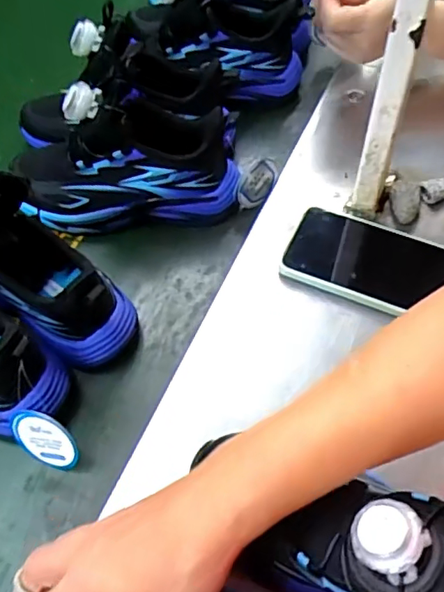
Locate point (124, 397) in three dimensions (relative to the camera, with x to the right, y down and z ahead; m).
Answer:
(-0.076, 0.079, 0.424)

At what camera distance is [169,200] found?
492 millimetres

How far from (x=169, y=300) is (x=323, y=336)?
0.440 feet

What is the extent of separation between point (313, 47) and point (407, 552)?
1.838ft

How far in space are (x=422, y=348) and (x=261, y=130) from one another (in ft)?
1.363

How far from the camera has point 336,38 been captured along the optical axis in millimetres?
517

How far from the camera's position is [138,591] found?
0.790ft

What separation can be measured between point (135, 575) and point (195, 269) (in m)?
0.289

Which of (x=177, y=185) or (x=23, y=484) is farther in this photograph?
(x=177, y=185)

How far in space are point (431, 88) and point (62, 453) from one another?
523 millimetres

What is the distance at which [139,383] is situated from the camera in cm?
42.9

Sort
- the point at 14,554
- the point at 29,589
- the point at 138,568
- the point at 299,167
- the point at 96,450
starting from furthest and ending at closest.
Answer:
the point at 299,167
the point at 96,450
the point at 14,554
the point at 29,589
the point at 138,568

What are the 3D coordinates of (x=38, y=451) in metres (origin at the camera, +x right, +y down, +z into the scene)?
(-0.130, 0.110, 0.387)

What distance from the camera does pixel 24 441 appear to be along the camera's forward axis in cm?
38.7

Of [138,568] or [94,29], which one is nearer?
[138,568]

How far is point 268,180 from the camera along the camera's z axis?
514mm

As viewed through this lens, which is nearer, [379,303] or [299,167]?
[379,303]

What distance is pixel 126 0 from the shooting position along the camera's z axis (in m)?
0.785

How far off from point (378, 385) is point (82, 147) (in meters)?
0.340

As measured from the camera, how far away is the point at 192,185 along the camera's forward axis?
1.581 ft

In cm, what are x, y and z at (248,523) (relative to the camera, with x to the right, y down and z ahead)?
(1.2, 10.1, 24.3)

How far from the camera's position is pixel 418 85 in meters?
0.597

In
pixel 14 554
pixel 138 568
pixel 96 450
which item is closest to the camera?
pixel 138 568
